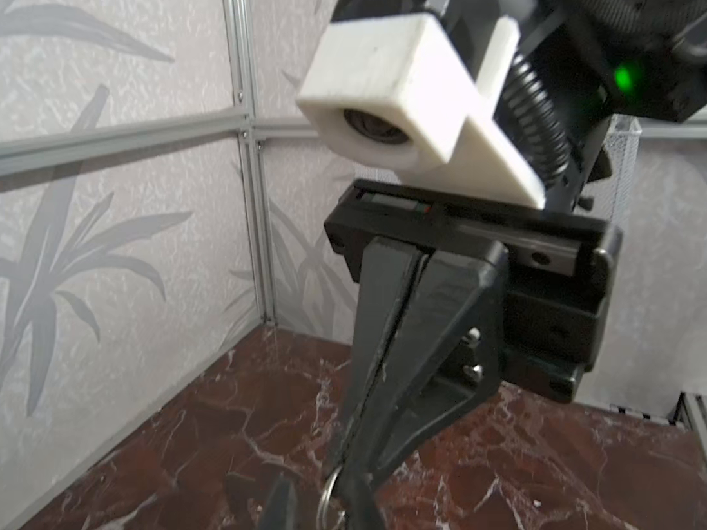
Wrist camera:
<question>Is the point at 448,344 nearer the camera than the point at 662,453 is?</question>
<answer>Yes</answer>
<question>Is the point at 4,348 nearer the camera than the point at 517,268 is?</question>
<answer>No</answer>
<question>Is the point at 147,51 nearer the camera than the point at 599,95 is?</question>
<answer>No</answer>
